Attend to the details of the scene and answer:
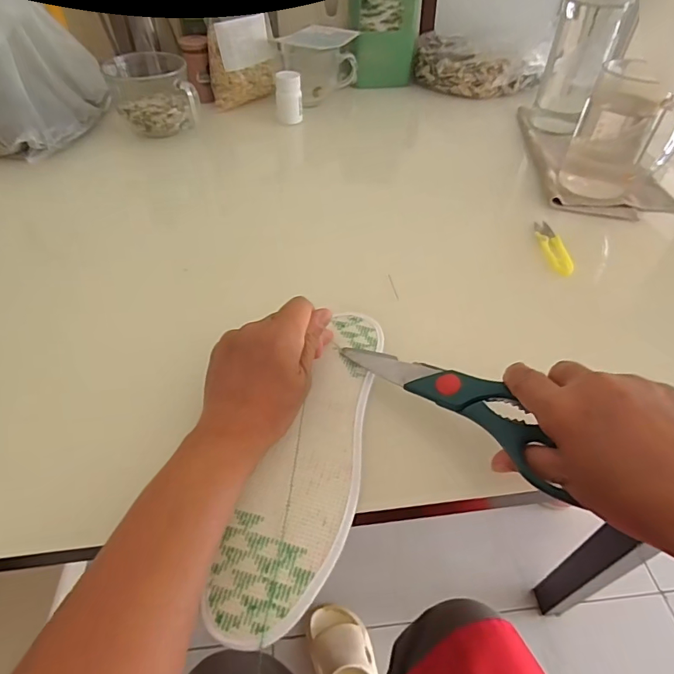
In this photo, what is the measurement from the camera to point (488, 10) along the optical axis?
0.847 meters

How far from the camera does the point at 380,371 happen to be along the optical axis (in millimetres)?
333

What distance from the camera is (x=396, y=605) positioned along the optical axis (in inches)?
35.16

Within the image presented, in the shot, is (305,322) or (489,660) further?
(489,660)

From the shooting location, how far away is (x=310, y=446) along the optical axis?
0.297m

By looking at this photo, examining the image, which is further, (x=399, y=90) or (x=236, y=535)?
(x=399, y=90)

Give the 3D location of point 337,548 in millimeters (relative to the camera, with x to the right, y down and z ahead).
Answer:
(1, 122, 258)

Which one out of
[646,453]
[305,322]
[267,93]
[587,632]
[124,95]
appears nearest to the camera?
[646,453]

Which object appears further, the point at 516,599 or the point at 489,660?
the point at 516,599

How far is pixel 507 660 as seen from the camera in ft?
1.429

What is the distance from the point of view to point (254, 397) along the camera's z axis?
0.879 feet

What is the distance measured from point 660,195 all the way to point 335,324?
444 millimetres

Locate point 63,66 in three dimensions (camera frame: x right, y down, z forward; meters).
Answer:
(-0.368, -0.364, 0.605)

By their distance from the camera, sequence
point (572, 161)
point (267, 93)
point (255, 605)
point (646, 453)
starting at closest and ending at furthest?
point (646, 453), point (255, 605), point (572, 161), point (267, 93)

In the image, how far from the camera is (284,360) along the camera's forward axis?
280 millimetres

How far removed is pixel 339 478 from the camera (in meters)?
0.284

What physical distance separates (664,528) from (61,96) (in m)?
0.773

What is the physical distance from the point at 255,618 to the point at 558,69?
27.50 inches

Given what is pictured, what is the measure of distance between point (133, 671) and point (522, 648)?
438mm

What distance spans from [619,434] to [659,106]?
17.09 inches

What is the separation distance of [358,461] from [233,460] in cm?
8.4

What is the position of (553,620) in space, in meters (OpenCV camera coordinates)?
(0.431, 0.564, 0.893)

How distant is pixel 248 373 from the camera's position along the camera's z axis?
27.7 centimetres
